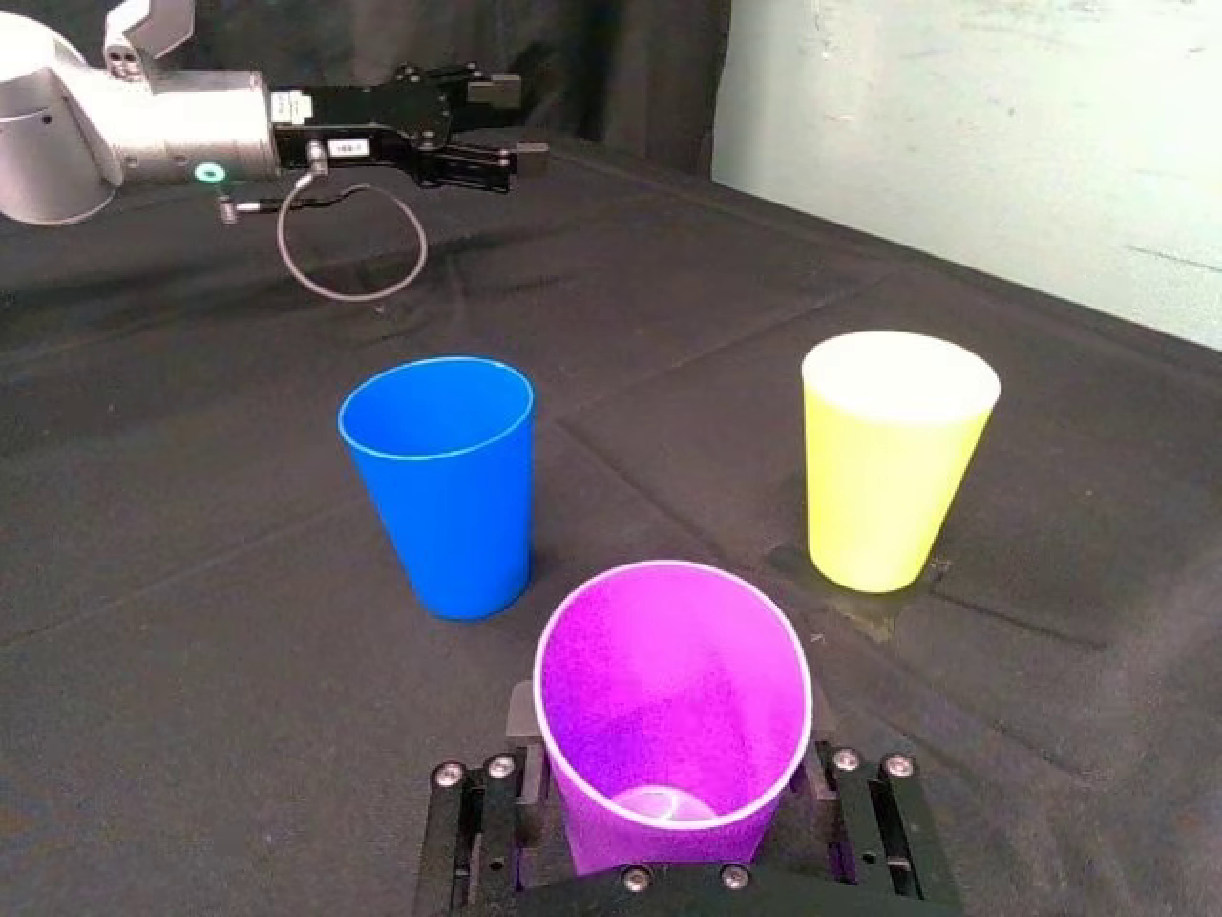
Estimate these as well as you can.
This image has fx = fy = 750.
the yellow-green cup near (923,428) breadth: 5.3 cm
